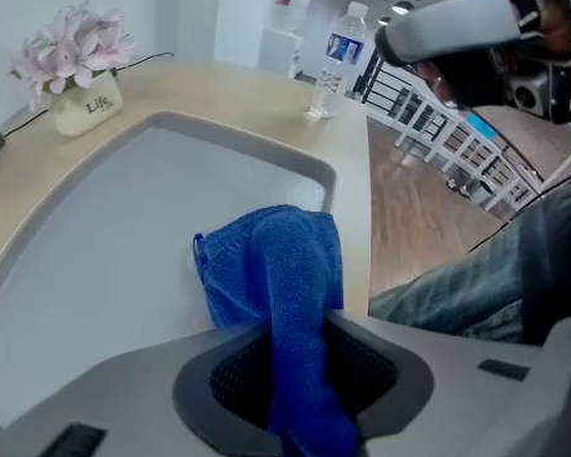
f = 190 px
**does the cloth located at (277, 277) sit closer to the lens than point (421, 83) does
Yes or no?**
Yes

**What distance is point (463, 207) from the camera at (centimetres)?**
182.1 centimetres

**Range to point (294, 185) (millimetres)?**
198 millimetres

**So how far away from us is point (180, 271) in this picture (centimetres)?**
12.8 centimetres

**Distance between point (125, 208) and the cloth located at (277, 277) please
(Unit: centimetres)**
15.1 centimetres

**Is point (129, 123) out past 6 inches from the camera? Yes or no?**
Yes

